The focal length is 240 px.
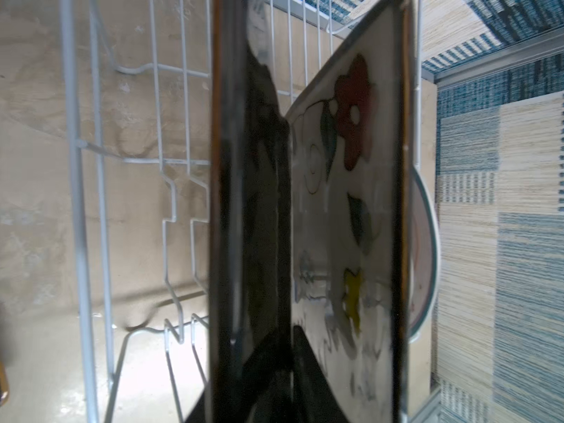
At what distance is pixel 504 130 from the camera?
1.705 ft

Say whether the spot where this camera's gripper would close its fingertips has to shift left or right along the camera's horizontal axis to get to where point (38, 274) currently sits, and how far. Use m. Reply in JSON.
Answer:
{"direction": "left", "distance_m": 0.188}

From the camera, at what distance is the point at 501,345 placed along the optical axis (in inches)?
21.74

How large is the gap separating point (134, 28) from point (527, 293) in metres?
0.770

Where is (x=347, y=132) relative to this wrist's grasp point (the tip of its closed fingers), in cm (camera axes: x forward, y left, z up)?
(0.1, -3.1, 7.8)

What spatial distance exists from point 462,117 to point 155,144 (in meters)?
0.665

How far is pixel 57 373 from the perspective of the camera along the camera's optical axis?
0.189 metres

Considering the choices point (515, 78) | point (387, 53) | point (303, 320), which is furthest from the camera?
point (515, 78)

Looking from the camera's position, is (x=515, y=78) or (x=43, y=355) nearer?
(x=43, y=355)

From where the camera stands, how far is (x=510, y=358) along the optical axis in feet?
1.778

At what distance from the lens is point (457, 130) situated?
58.3 cm

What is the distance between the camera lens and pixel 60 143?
0.594 feet

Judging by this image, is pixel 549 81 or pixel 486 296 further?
pixel 486 296

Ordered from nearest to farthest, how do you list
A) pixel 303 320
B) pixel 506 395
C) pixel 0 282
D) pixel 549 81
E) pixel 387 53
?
pixel 387 53
pixel 303 320
pixel 0 282
pixel 549 81
pixel 506 395

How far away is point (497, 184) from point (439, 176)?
4.41 inches

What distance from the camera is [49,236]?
0.181m

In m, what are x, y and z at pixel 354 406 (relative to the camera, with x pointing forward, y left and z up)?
(0.097, -0.029, -0.073)

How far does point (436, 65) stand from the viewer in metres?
0.549

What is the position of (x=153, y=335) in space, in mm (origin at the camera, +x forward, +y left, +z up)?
(231, 128, -114)

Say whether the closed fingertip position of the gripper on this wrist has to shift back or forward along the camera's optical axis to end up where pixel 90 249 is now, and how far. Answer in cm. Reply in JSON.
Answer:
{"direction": "forward", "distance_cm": 10.0}

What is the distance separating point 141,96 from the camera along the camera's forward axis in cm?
21.2

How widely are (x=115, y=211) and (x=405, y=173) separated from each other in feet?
0.756

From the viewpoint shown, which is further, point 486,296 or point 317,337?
point 486,296

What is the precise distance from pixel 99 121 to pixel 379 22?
0.723 feet

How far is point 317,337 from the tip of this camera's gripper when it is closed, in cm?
4.3

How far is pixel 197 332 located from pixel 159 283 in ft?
0.223

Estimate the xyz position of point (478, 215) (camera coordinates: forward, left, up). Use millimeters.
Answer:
(565, -448, -8)
